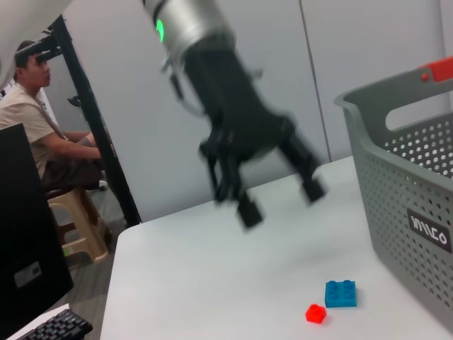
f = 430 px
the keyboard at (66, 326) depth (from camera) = 0.867 meters
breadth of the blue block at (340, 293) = 0.031 meters
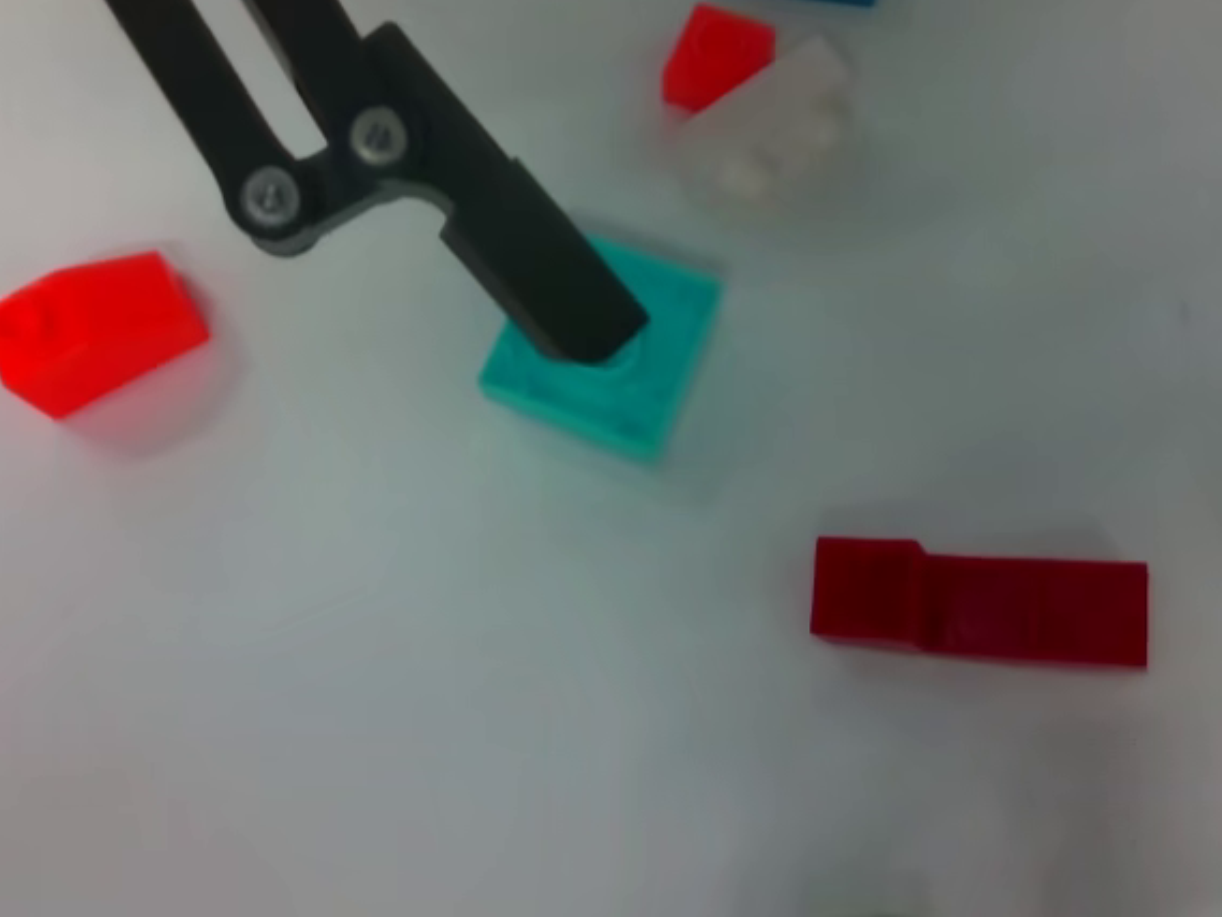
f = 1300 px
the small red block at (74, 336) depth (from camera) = 0.221 meters
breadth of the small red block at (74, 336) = 0.022 meters
